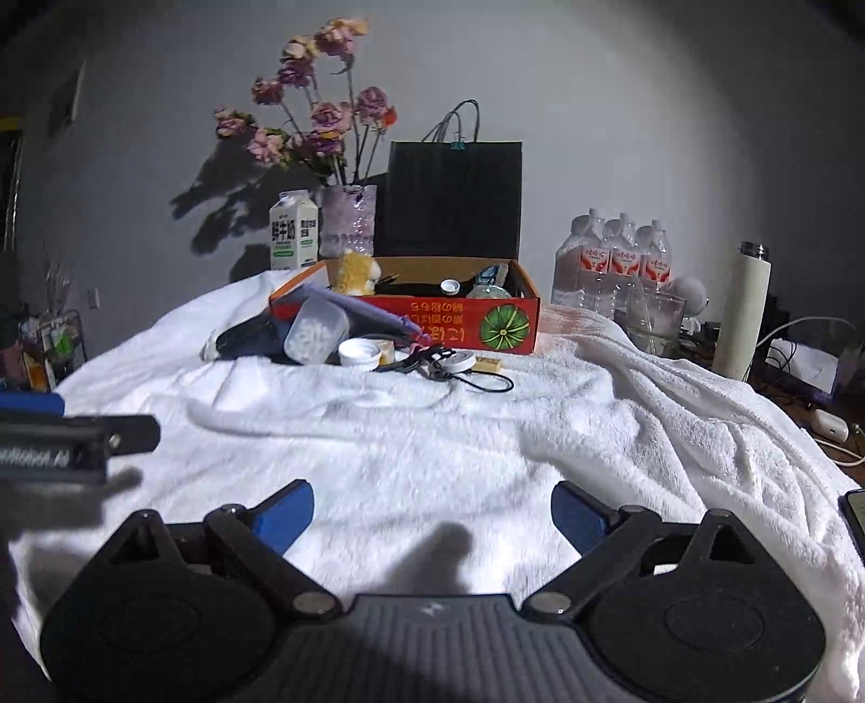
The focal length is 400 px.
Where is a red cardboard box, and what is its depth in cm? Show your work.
Location: (464, 323)
Edge pixels: (378, 295), (539, 308)
Apparent size = sqrt((539 - 378)**2 + (308 - 295)**2) = 162 px
Actual size ~ 18.2 cm
Depth = focal length * actual size / apparent size = 400 * 18.2 / 162 = 44.9 cm
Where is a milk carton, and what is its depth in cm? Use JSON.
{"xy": [292, 216], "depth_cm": 66.8}
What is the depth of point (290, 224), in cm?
67.6
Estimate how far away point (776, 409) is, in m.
0.264
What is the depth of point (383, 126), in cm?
53.4
